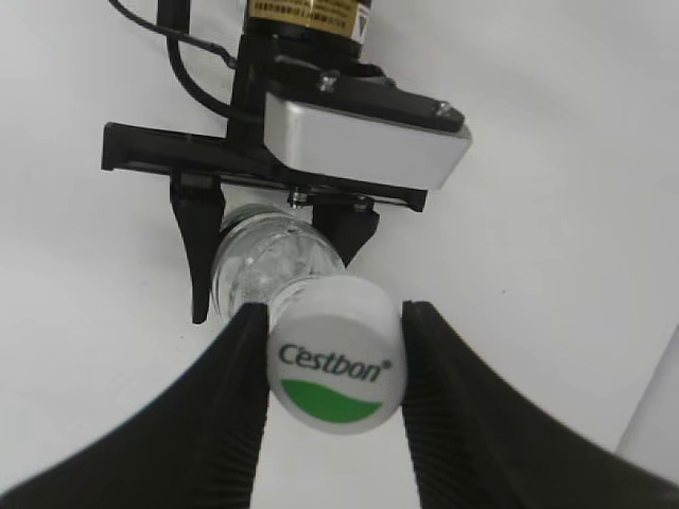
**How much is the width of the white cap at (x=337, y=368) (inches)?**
It measures about 1.2 in.

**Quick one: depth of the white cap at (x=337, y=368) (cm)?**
11.1 cm or so.

